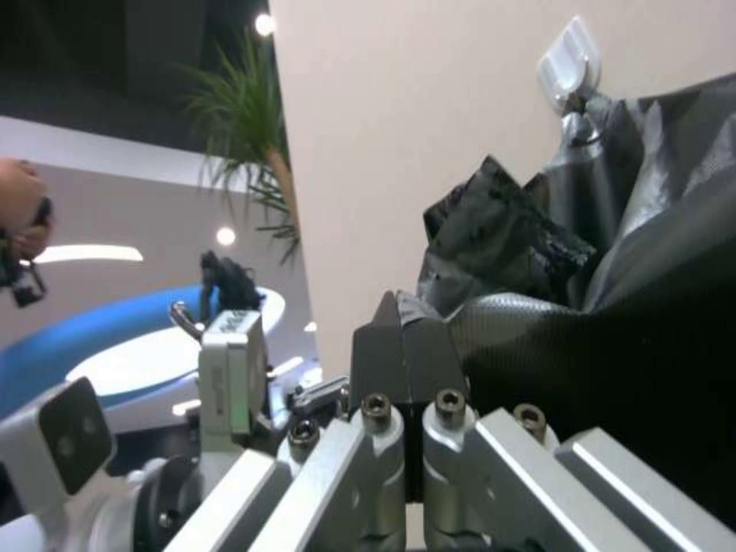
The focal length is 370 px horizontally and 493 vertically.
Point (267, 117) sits 1.371 m from the camera.
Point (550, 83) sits 0.321 m from the camera.
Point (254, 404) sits 0.193 m from the camera.
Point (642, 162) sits 0.240 m from the camera.
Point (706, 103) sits 0.211 m from the camera.
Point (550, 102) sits 0.330 m from the camera.
